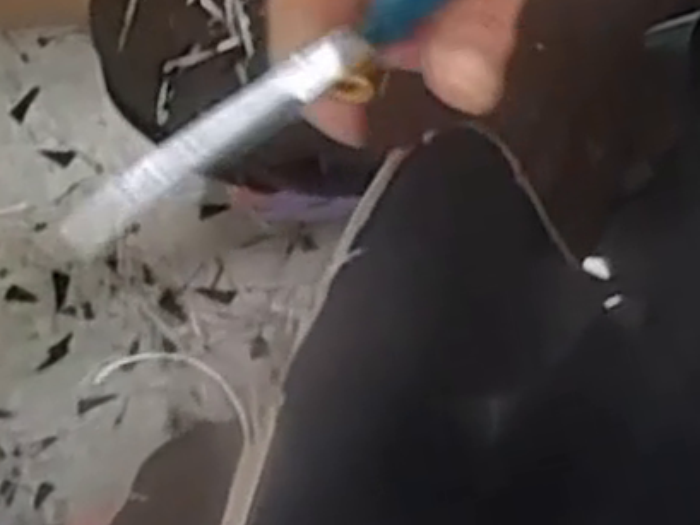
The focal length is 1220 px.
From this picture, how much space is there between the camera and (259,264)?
3.355ft

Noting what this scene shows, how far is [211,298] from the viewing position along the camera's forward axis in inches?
40.38

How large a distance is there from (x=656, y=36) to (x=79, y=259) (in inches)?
27.89

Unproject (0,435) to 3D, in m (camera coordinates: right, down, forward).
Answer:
(-0.281, 0.138, 1.025)

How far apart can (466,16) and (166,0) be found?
25.0cm

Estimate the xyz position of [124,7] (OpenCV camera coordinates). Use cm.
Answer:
(-9.7, -11.0, 52.6)

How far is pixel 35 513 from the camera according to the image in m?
1.011

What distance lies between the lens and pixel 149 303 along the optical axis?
103.0 centimetres

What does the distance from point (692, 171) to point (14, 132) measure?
0.763 meters

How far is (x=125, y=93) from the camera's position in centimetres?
54.0

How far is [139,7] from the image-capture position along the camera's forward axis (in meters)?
0.514

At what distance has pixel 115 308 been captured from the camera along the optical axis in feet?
3.385

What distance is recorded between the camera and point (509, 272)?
398 mm

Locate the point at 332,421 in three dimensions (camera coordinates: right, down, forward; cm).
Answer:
(-0.5, 5.0, 39.6)

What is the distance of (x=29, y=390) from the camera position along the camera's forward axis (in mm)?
1029
